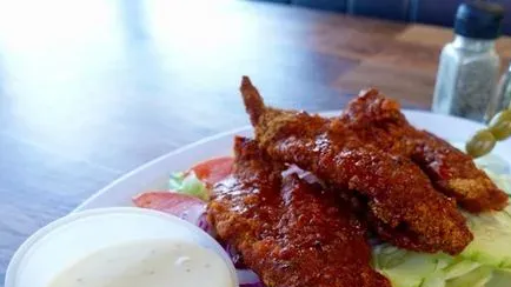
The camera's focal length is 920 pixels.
Pick the nearer of the tomato slice at <172, 205> and the point at <180, 47>.

The tomato slice at <172, 205>

Work out how far the point at <183, 115> is from the camera's viewpoint. I need it in inches.

~25.2 inches

Measure the straight-line distance from the point at <180, 47> to the tomato slice at <172, 205>. I need it in inches.

~12.8 inches

what depth is the point at <334, 187> at
I need it in inches.

~17.6 inches

Is it more than 43 inches from the camera to the point at <484, 62>? Reply YES or NO.

NO

Between the point at <484, 62> and the point at <334, 187>, what's the distance in inches?

~7.7 inches

